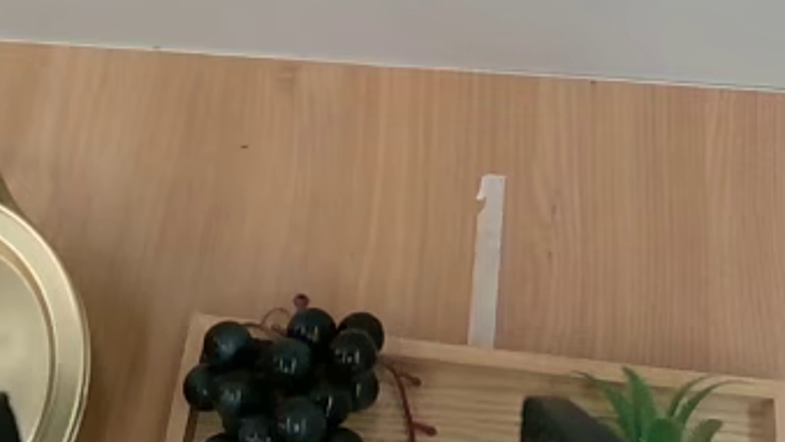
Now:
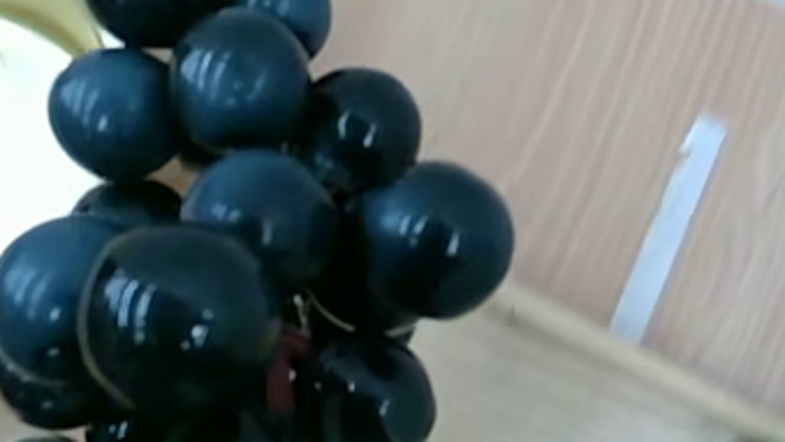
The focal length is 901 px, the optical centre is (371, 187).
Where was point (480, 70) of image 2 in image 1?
[319, 197]
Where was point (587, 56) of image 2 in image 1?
[391, 160]
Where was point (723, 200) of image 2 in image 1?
[520, 223]
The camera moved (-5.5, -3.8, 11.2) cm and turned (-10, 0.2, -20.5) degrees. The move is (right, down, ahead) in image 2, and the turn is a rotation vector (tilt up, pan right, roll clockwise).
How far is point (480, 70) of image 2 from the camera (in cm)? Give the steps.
Same point in image 1: (319, 197)
Lens distortion: small
Corrected for the turn = (319, 197) rotated by (10, -0.2, 20.5) degrees = (343, 22)
Parallax in x = 343 - 480 = -137 px
Pixels from centre = 343 - 371 = -28 px
Depth = (focal length × move right - pixels from centre × move ahead) / parallax = (901 × (-5.5) - (-28) × 11.2) / (-137) = (-4955.5 - (-313.6)) / (-137) = -4641.9 / (-137) = 33.9 cm
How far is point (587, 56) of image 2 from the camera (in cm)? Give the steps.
Same point in image 1: (391, 160)
Lens distortion: small
Corrected for the turn = (391, 160) rotated by (10, -0.2, 20.5) degrees = (425, 12)
Parallax in x = 425 - 587 = -162 px
Pixels from centre = 425 - 371 = 54 px
Depth = (focal length × move right - pixels from centre × move ahead) / parallax = (901 × (-5.5) - 54 × 11.2) / (-162) = (-4955.5 - 604.8) / (-162) = -5560.3 / (-162) = 34.3 cm
